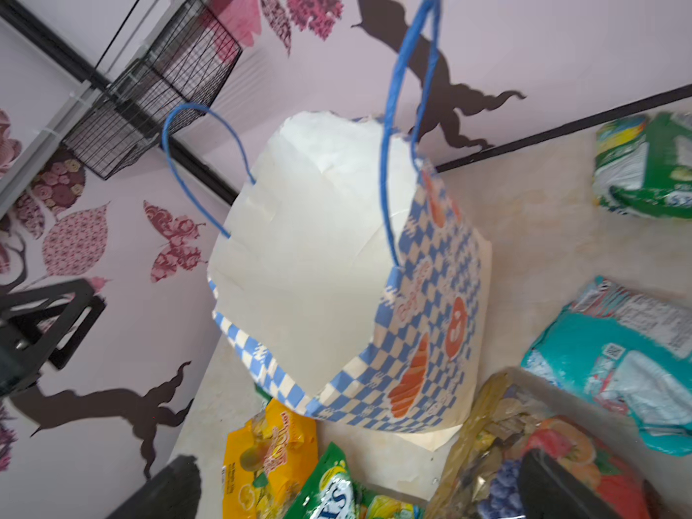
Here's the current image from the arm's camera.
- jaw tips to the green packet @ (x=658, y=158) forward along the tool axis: 314 mm
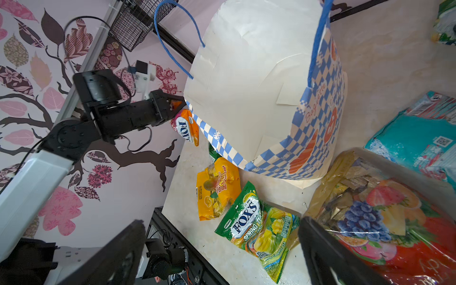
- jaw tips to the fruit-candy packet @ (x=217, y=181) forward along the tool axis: 304 mm
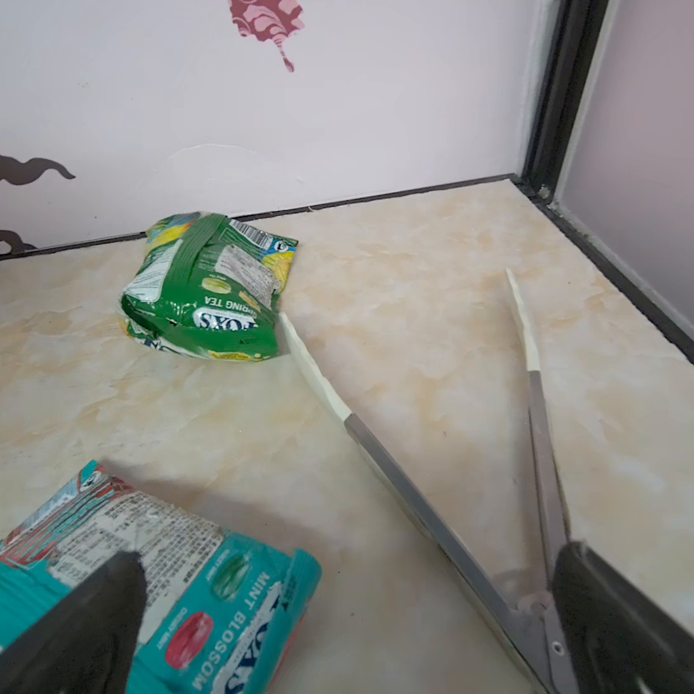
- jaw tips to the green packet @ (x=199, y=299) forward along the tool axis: 188 mm
